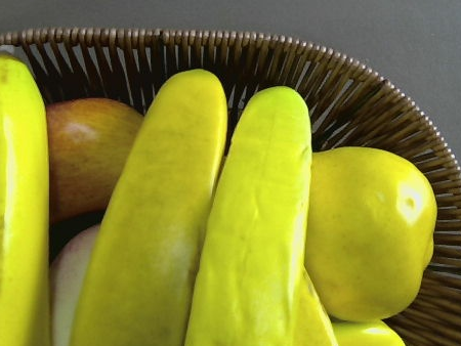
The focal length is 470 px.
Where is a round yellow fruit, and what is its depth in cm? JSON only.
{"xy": [373, 208], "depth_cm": 19.1}
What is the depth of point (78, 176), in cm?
20.2
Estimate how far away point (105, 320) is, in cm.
14.8
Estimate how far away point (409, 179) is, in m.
0.199
